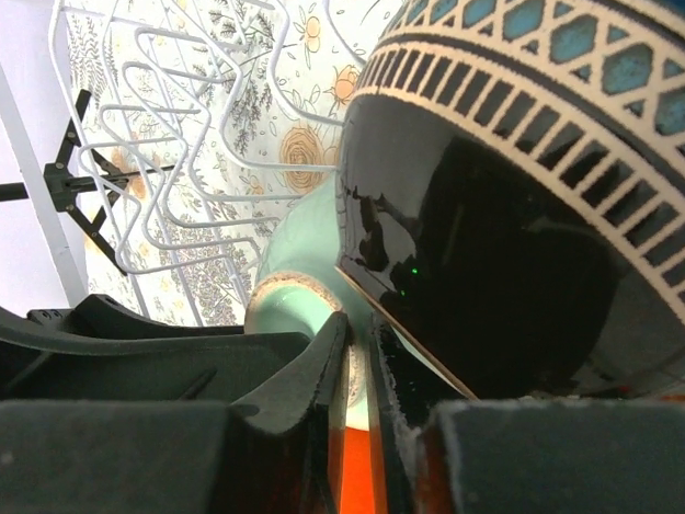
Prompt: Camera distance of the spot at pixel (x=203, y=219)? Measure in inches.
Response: approximately 14.9 inches

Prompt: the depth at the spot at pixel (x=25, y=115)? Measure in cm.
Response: approximately 54.7 centimeters

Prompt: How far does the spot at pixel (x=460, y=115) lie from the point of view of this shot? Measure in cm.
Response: approximately 7.6 centimeters

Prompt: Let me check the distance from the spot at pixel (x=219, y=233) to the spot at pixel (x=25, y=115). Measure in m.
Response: approximately 0.353 meters

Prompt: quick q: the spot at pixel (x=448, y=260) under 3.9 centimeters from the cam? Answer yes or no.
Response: no

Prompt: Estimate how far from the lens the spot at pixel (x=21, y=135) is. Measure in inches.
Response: approximately 10.9 inches

